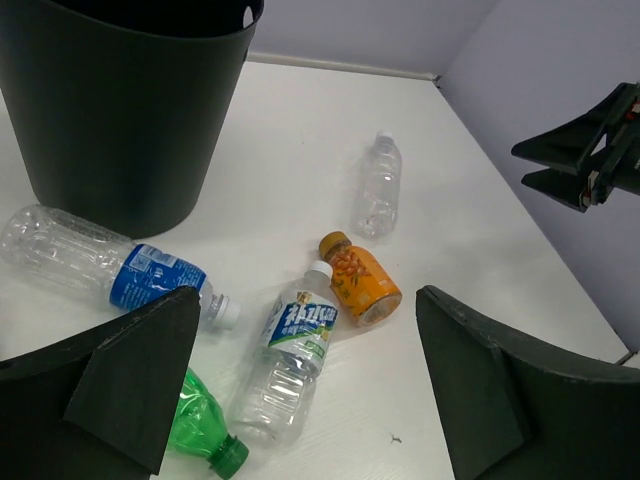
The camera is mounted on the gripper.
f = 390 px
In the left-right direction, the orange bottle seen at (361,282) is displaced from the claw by 5 cm right.
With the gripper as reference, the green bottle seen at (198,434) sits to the left.
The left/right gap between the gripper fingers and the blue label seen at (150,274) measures 15 cm left.
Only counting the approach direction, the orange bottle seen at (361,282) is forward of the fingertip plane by 16 cm.
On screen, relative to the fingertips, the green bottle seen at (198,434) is lower.
